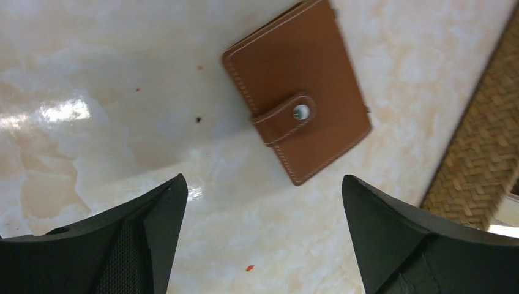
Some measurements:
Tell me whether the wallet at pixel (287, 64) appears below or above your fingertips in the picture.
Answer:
Above.
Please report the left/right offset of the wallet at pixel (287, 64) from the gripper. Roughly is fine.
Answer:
Right by 14 mm.
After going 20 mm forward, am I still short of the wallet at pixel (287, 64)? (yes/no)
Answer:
Yes.
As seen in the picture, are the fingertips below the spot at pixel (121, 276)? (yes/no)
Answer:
No.
